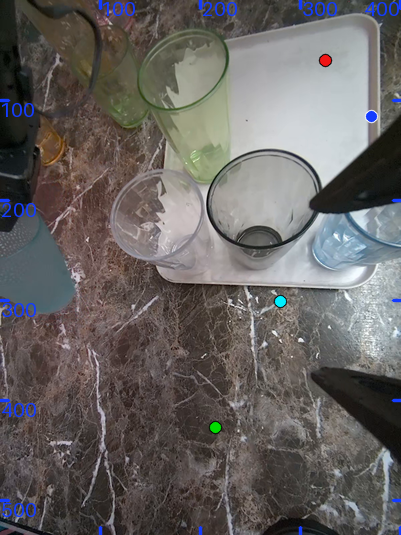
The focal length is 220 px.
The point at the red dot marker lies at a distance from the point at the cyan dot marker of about 35.0 cm.
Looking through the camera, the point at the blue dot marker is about 33.1 cm away.
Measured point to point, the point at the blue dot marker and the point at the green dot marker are 46.1 cm apart.
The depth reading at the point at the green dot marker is 28.3 cm.
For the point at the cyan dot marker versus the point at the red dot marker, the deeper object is the point at the red dot marker.
